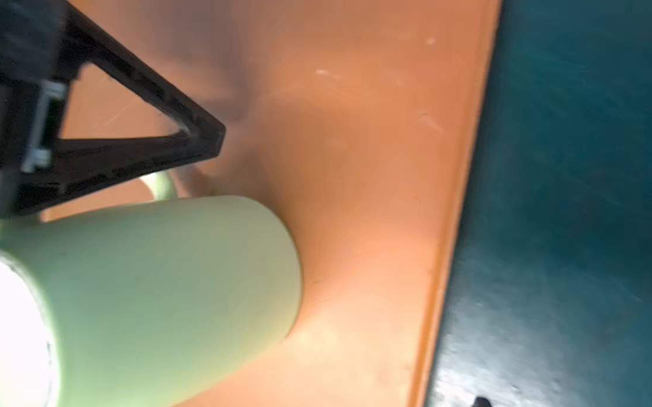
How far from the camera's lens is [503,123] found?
163mm

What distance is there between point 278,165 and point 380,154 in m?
0.056

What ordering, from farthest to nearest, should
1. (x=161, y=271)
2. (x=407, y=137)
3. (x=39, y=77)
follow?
(x=407, y=137), (x=161, y=271), (x=39, y=77)

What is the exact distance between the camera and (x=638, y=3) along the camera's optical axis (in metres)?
0.139

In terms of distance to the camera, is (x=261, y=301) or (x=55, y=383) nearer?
(x=55, y=383)

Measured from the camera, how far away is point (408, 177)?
7.19 inches

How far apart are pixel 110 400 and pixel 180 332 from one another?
1.04 inches

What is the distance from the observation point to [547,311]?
0.156m

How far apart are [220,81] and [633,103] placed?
0.202 metres

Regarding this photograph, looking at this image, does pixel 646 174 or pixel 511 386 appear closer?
pixel 646 174

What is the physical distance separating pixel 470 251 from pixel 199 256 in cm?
11.4

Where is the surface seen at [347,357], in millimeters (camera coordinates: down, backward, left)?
(72, -199, -12)

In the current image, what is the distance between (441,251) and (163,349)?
11.5 centimetres

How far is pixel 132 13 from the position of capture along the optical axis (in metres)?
0.260

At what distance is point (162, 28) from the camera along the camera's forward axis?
25.0 centimetres

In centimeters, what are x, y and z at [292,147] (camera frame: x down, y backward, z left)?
(-2.7, -21.1, 1.5)

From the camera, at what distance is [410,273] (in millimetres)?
183

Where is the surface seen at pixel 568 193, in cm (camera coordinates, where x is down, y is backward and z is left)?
(-0.4, -15.1, -10.2)

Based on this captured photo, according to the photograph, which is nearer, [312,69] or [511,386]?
[511,386]

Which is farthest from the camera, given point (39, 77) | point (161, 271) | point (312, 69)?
point (312, 69)

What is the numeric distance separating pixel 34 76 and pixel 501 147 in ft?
0.524

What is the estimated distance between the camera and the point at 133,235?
15.8cm

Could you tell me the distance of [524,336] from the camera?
0.160 m
